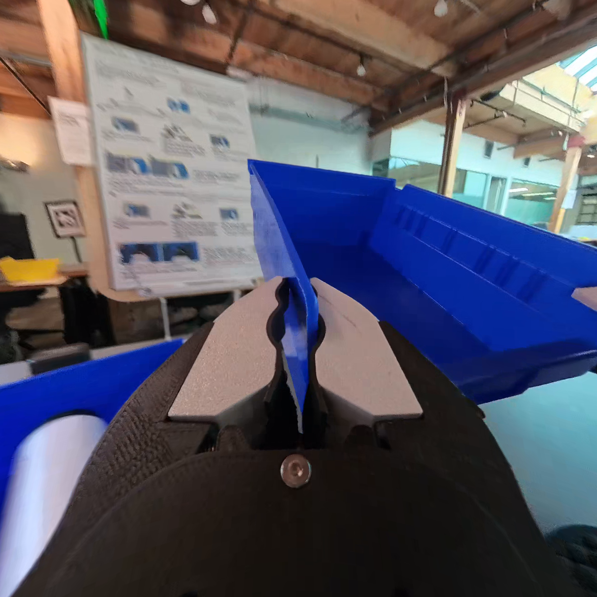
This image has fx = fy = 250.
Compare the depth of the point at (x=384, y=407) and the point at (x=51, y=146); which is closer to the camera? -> The point at (x=384, y=407).
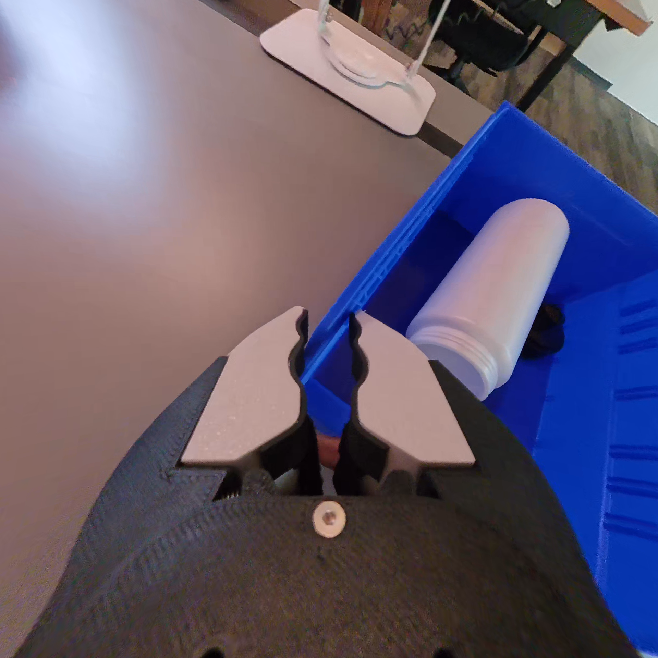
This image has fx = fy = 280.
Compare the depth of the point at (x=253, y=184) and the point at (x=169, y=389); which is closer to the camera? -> The point at (x=169, y=389).
